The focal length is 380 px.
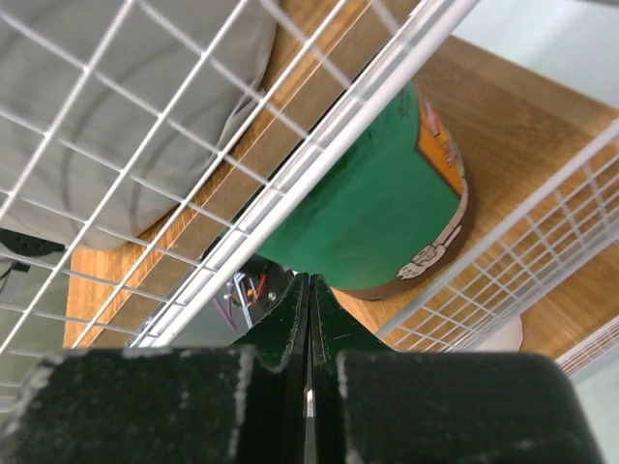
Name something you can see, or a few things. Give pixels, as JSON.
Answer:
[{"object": "grey roll", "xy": [116, 106]}]

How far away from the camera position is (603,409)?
33.0 centimetres

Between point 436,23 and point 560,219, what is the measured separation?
0.387ft

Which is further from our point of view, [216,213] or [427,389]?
[216,213]

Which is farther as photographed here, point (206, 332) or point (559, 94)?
point (206, 332)

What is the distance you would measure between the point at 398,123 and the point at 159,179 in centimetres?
9.3

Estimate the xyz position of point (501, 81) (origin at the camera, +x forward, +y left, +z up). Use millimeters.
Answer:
(237, -120, 94)

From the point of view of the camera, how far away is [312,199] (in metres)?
0.141

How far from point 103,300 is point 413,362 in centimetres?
10.1

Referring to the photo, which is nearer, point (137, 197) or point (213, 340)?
point (137, 197)

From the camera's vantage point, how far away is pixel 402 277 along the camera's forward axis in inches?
8.00

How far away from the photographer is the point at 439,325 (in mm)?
188

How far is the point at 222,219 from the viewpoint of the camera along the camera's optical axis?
86 mm

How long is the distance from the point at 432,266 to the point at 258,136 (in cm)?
15.1

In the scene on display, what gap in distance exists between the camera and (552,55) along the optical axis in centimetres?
48.5

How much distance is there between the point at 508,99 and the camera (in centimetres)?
22.8

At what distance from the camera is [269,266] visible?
0.702 meters

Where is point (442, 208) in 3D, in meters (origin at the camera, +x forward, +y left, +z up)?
(0.181, -0.062, 0.011)
